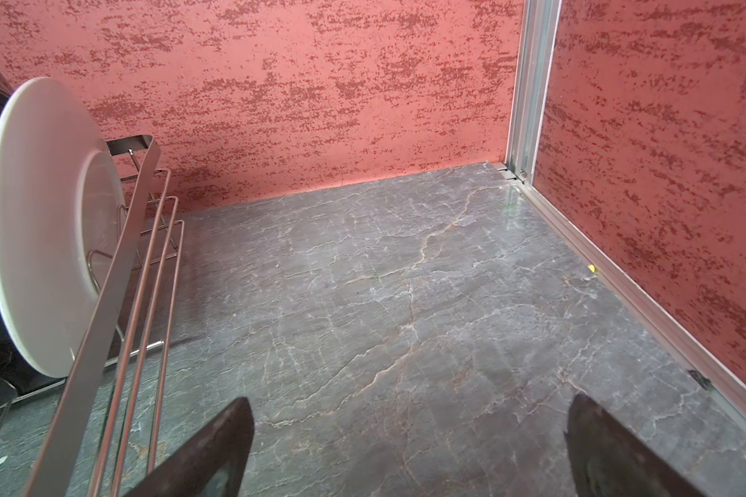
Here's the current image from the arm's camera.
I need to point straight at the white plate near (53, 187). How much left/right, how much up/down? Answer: Left: 18.9 centimetres, up: 3.0 centimetres
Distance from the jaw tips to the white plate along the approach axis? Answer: 10.7 centimetres
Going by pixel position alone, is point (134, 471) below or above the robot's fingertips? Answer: Below
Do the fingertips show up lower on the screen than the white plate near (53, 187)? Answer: Yes
